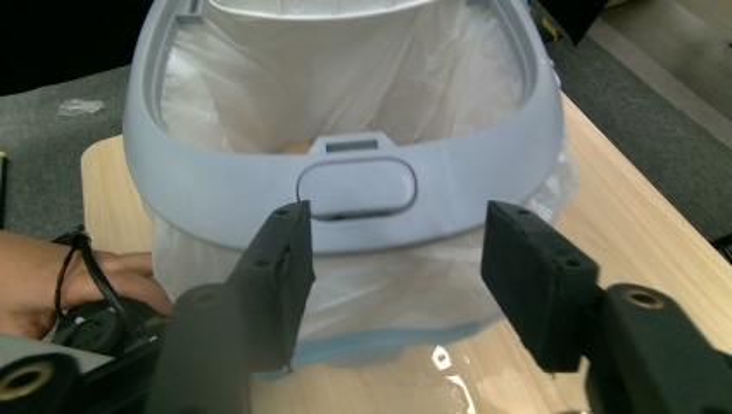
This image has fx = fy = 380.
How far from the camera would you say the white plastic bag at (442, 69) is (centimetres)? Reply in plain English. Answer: 26.7 centimetres from the camera.
